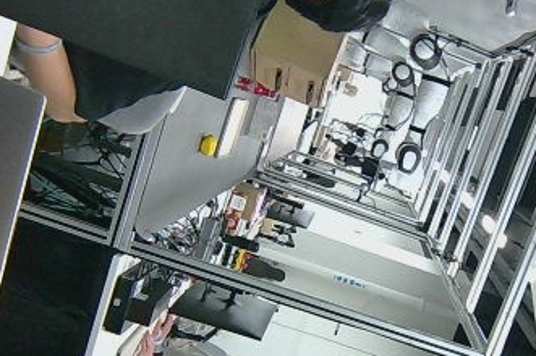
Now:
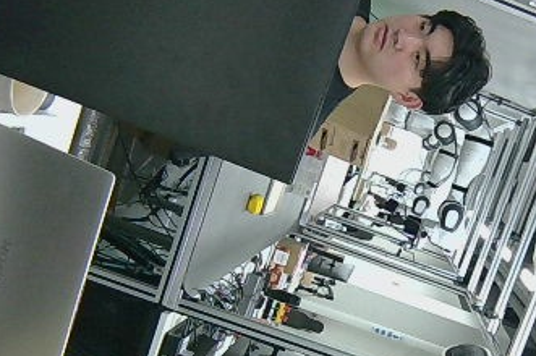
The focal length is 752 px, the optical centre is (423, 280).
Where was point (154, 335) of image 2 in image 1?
[106, 278]
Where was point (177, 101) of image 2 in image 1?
[104, 12]
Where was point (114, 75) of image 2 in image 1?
out of view
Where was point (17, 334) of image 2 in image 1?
out of view
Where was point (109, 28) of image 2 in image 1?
out of view
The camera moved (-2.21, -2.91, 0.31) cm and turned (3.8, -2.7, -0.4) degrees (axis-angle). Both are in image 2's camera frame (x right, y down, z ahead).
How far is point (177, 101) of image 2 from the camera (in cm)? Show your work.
Same point in image 1: (104, 12)
Lens distortion: small
Without the rotation = (104, 12) rotated by (-3.8, 2.7, 0.4) degrees = (153, 69)
Shift in y = 69 − 101 = -32 px
Pixels from centre = 69 − 280 = -211 px
Depth = (focal length × move down − pixels from centre × move ahead) ÷ shift = (752 × (-2.91) − (-211) × 0.31) ÷ (-32) = (-2188.32 − (-65.41)) ÷ (-32) = -2122.91 ÷ (-32) = 66.3 cm
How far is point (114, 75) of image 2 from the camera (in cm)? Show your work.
Same point in image 1: out of view, so can't triangulate
Depth by eye ≈ 66.2 cm
